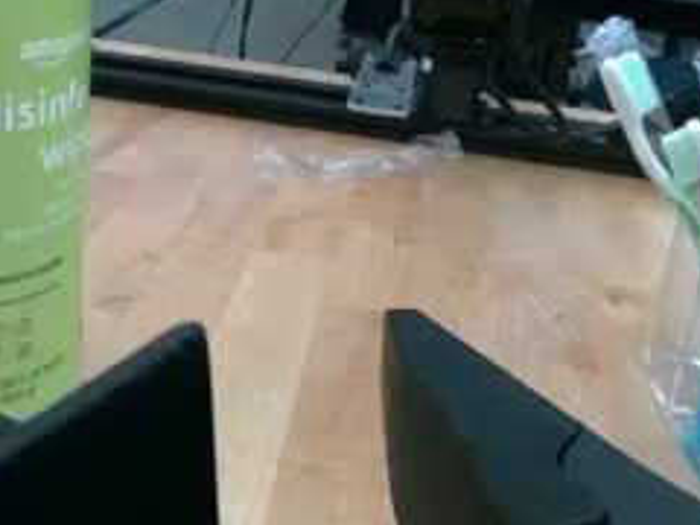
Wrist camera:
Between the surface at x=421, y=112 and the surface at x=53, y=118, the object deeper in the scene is the surface at x=421, y=112.
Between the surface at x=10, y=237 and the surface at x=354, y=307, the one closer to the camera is the surface at x=10, y=237.
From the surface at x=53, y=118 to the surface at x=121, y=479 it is 272 mm.
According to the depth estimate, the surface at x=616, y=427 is 451 mm from the camera.
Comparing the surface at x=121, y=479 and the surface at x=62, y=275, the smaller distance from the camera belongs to the surface at x=121, y=479.
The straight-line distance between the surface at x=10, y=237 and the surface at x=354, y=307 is 229 mm.
